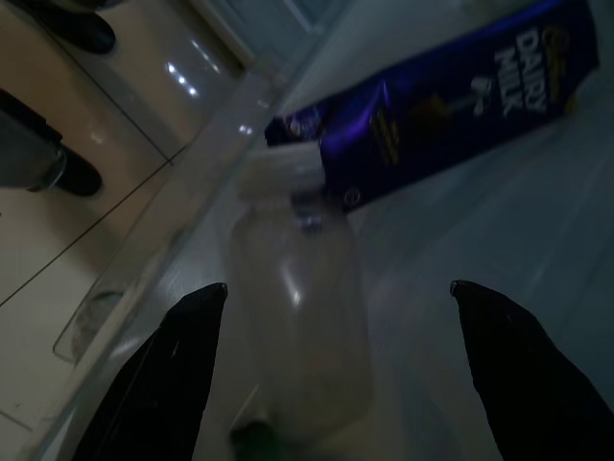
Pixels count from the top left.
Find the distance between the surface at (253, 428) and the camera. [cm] roughly 19.3 centimetres
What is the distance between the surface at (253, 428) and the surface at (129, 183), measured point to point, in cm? roughly 69.1 centimetres
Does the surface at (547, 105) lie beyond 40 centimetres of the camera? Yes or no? no
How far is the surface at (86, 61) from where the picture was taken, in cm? roughly 71.9 centimetres
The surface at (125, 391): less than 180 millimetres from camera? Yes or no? yes
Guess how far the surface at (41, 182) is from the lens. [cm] roughly 43.7 centimetres
